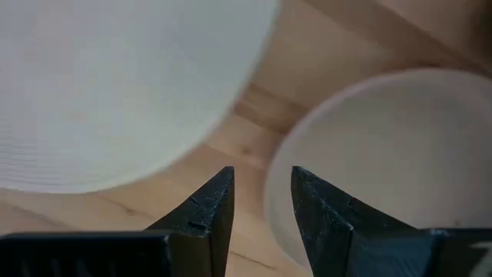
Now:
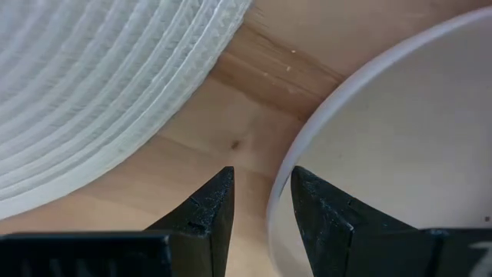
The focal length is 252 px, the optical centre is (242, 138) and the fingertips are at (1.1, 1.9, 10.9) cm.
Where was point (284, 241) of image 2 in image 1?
[282, 223]
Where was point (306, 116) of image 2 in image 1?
[285, 131]
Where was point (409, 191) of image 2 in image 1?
[375, 189]
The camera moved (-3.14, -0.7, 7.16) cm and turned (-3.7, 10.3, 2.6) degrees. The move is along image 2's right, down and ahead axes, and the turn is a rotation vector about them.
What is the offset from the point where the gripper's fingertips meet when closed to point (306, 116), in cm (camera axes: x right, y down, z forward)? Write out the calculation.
Match in image 1: (285, 131)
Lens distortion: small
Without the rotation = (285, 131) rotated by (3.7, -10.3, -2.6) degrees = (239, 114)
Disparity in x = 239 - 306 = -67 px
Pixels from centre = 239 - 242 = -3 px
Depth = (focal length × move right - pixels from centre × move ahead) / disparity = (252 × (-3.14) - (-3) × 7.16) / (-67) = (-791.28 - (-21.48)) / (-67) = -769.8 / (-67) = 11.5 cm
Right of the camera = (x - centre x) × depth / focal length = (306 - 242) × 11.5 / 252 = 2.9 cm
Down from the camera = (y - centre y) × depth / focal length = (116 - 138) × 11.5 / 252 = -1.0 cm
Offset = (right, down, depth) - fingertips = (2.9, -1.0, 11.5) - (1.1, 1.9, 10.9) = (1.8, -2.9, 0.6) cm
Between the fingers? no
